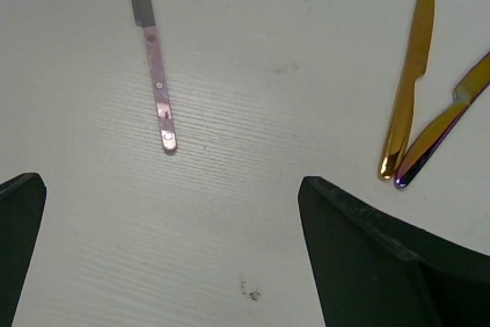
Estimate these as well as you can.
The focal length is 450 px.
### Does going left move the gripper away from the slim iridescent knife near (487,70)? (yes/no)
Yes

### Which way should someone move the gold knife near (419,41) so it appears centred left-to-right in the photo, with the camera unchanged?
left

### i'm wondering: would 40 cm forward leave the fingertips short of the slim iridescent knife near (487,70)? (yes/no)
No

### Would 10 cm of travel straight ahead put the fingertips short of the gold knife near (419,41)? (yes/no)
Yes

